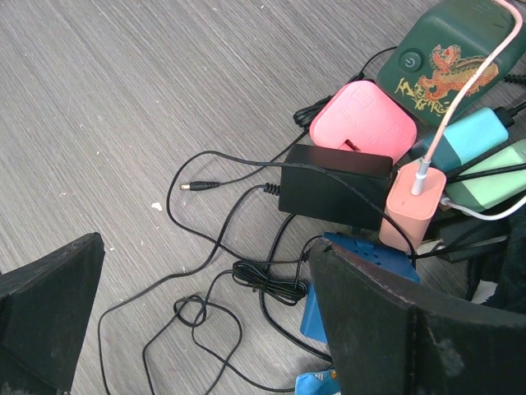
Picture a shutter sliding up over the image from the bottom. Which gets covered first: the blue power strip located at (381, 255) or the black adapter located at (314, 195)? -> the blue power strip
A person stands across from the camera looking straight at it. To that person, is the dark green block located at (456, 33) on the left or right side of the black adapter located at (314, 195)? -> left
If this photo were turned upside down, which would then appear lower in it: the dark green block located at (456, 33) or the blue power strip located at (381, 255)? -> the dark green block
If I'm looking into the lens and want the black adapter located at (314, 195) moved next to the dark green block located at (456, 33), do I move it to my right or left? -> left
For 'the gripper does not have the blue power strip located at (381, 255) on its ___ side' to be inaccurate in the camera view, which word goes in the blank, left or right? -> right
